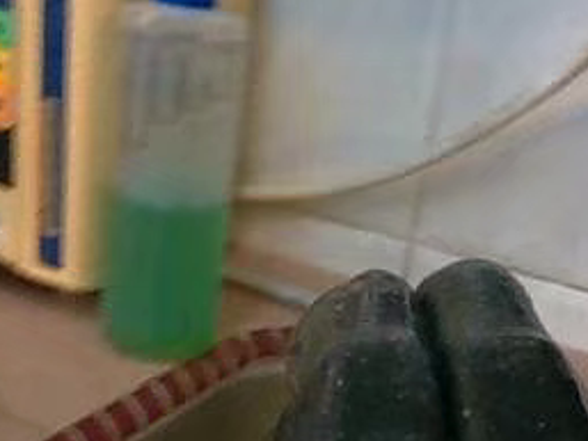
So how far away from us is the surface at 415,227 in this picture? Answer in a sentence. I'd estimate 23 in.
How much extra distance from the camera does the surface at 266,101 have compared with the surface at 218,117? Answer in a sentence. That's about 7 in.
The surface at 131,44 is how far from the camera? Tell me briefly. 17 in.
